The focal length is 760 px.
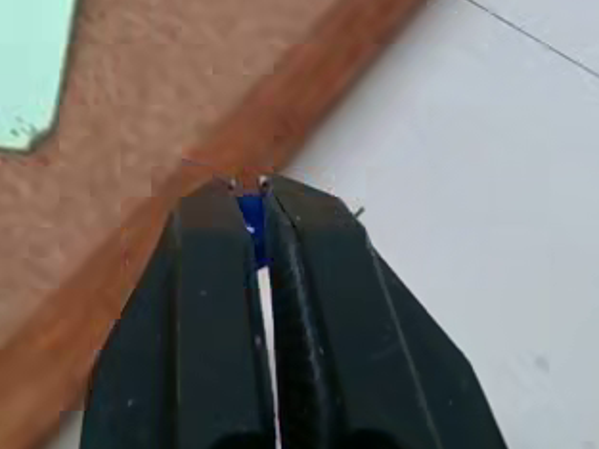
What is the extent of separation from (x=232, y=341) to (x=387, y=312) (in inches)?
0.61

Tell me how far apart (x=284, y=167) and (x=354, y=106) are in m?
0.035

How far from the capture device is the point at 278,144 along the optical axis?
20.2 centimetres

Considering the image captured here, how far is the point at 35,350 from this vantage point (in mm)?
158

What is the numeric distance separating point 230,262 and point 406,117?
6.23 inches

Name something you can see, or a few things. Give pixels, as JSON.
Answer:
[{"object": "blue pushpin", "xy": [251, 218]}]

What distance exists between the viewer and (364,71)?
0.229 meters

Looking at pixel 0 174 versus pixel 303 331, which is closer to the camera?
pixel 303 331

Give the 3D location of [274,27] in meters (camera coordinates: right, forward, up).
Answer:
(-0.007, 0.223, 0.059)

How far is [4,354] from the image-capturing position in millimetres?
155

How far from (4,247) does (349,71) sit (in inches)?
4.40

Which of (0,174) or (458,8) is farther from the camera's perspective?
(458,8)

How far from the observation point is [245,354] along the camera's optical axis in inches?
2.67

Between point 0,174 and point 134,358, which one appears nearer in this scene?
point 134,358

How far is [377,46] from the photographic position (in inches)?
9.08

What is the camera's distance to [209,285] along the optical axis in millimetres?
74

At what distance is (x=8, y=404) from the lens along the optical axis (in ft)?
0.495

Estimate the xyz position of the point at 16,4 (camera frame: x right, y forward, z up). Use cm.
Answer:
(-7.9, 19.6, 6.2)
